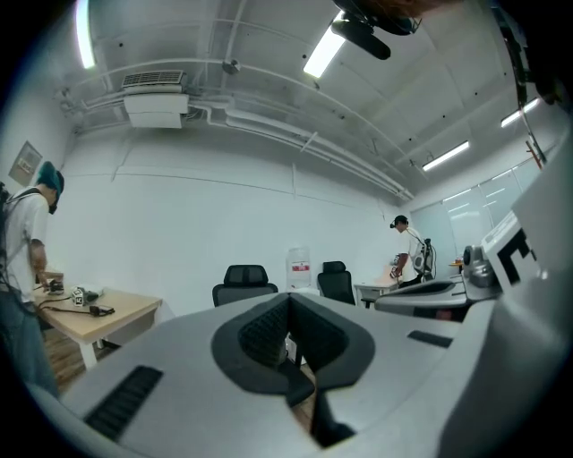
Question: Distance between the surface at (x=294, y=247) and the surface at (x=326, y=154) please
[feet] Digits only.
Answer: 4.7

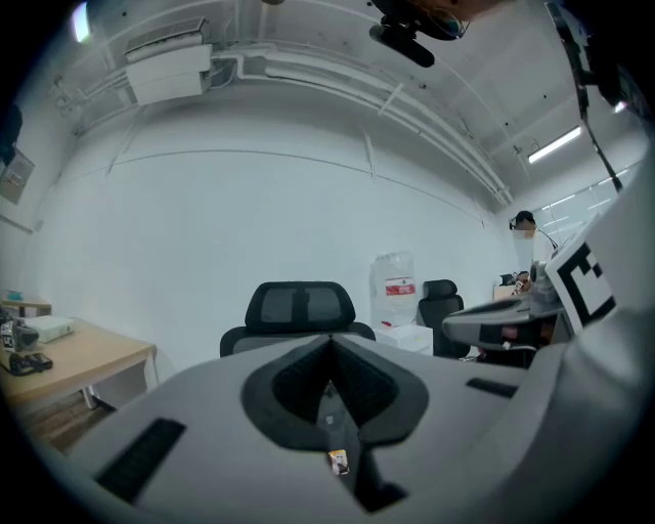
Question: Distance between the surface at (x=401, y=166) and the surface at (x=386, y=202) please
[feet] Digits only.
Answer: 2.2

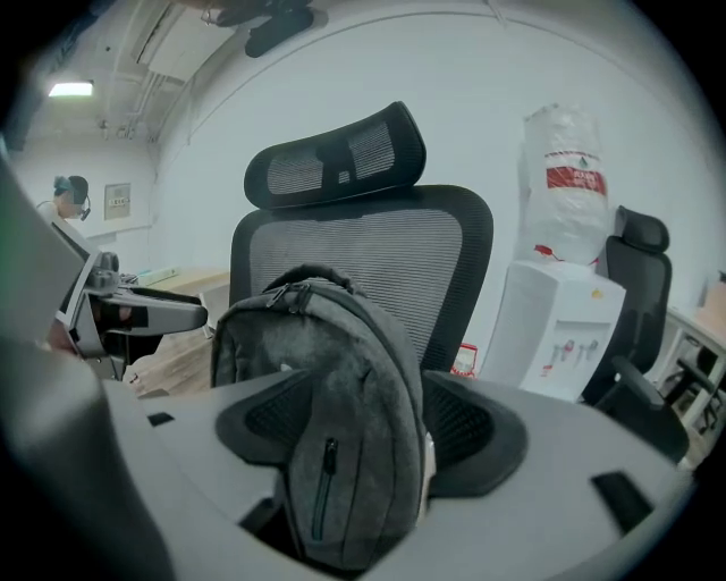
Question: Distance between the surface at (x=237, y=279) and the surface at (x=238, y=165) please
[feet] Digits only.
Answer: 3.0

